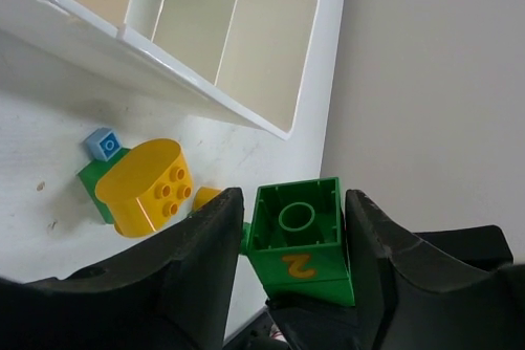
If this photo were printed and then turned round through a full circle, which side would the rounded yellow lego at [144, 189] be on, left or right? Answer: left
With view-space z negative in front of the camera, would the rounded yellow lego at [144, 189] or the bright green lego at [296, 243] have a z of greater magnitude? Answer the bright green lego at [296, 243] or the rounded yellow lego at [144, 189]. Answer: the rounded yellow lego
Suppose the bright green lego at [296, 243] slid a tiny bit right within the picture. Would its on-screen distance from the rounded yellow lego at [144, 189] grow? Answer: yes
